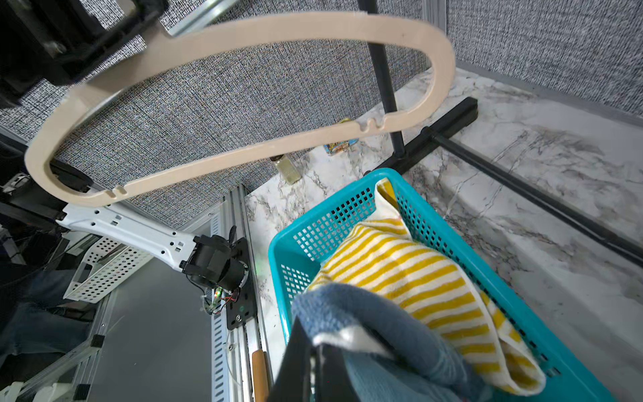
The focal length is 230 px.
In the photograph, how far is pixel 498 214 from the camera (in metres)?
0.375

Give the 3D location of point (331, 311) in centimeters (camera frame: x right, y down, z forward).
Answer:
(0.9, 5.2, 10.7)

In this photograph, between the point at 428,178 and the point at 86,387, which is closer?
the point at 428,178

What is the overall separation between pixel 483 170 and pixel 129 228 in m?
0.630

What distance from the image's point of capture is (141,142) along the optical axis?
0.591m

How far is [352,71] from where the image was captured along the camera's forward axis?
26.26 inches

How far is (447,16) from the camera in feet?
2.007

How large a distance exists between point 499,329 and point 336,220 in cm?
26.0

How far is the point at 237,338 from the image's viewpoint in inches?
18.03

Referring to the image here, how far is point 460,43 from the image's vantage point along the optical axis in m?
0.612

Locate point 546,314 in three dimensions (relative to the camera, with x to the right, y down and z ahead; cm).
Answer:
(30.0, 14.3, 28.8)

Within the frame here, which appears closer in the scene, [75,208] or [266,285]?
[75,208]

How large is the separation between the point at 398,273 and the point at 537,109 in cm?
44.3

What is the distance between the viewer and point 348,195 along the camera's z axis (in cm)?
40.9

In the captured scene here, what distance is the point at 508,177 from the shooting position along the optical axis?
378 millimetres

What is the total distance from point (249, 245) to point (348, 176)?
0.998 ft

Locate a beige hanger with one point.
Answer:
(313, 26)

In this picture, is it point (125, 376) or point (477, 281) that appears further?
point (125, 376)
